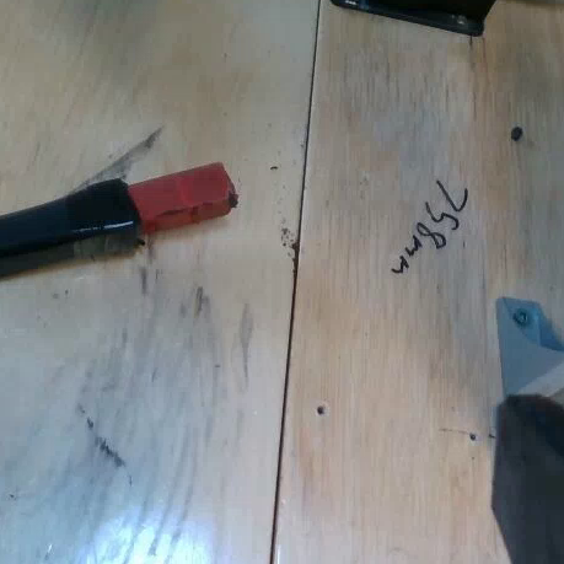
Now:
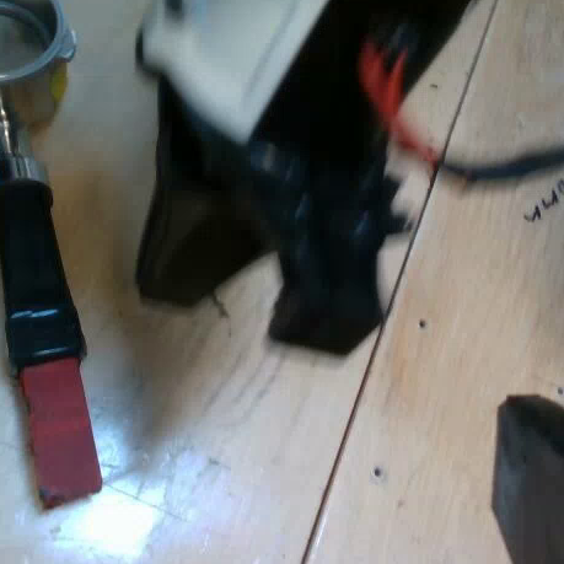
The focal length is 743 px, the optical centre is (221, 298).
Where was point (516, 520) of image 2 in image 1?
on the gripper
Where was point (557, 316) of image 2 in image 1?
[449, 361]
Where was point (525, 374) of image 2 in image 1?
[433, 430]
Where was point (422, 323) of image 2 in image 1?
[319, 410]
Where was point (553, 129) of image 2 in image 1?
[399, 175]
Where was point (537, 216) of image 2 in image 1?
[405, 267]
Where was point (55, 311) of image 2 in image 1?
out of view
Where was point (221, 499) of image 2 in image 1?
out of view
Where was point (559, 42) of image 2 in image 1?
[384, 86]
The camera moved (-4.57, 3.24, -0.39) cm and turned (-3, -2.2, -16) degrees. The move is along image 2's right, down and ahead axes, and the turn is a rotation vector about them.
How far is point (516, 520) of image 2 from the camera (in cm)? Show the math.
Same point in image 1: it moves with the camera, so can't triangulate
Depth by eye ≈ 11.3 cm
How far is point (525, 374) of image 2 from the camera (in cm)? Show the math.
Same point in image 1: (433, 430)
Lens distortion: small
With the camera's turn undone = (433, 430) rotated by (3, 2.2, 16) degrees = (422, 449)
Disparity in x = 422 - 525 = -103 px
Pixels from centre = 422 - 221 = 201 px
Depth = (focal length * move right - pixels from centre * move ahead) / disparity = (743 * (-4.57) - 201 * (-0.39)) / (-103) = (-3395.51 - (-78.39)) / (-103) = -3317.12 / (-103) = 32.2 cm
